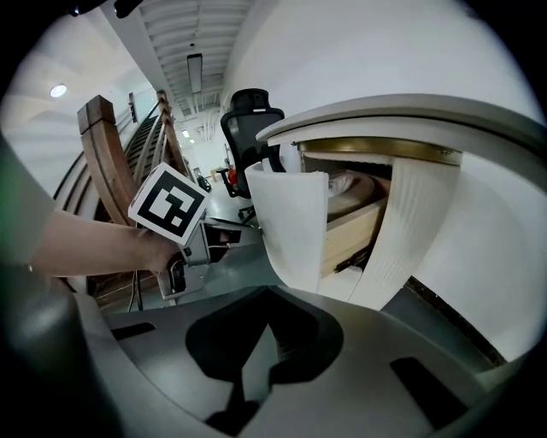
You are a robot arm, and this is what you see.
**From the camera, how far is the point at (349, 309), in cm?**
6.2 cm, roughly.

**From the camera, how far is the point at (248, 283), in cm?**
82.9 cm, roughly.

**From the camera, how far is the point at (367, 155), in cm?**
13.2 cm, roughly.

**From the camera, how far is the point at (185, 226), in cm?**
11.3 cm, roughly.

**From the camera, how far is the point at (239, 125), in cm?**
75.0 cm, roughly.

**From the camera, how far is the point at (362, 146), in cm?**
12.7 cm, roughly.

**The point at (248, 283) from the point at (367, 155), distance, in cm?**
I'd say 91.0 cm.

